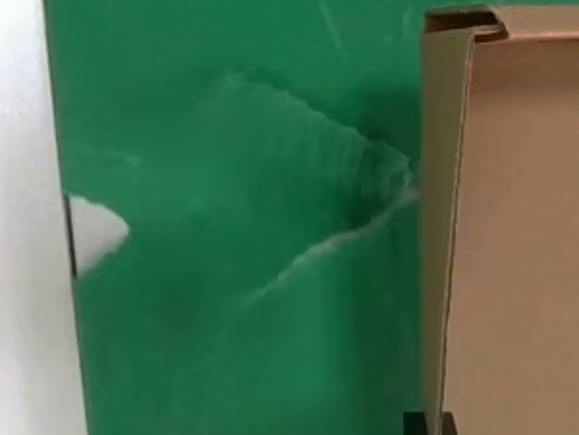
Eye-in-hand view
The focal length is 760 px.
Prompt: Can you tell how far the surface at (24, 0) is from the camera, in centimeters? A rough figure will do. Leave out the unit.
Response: 22

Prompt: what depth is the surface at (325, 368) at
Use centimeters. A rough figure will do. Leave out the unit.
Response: 27

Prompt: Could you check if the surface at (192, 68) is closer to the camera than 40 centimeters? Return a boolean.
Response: True

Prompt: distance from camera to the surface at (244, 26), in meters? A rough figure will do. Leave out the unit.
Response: 0.24

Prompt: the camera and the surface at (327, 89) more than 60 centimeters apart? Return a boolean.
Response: False

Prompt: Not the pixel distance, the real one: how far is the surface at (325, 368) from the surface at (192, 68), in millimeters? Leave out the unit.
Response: 110

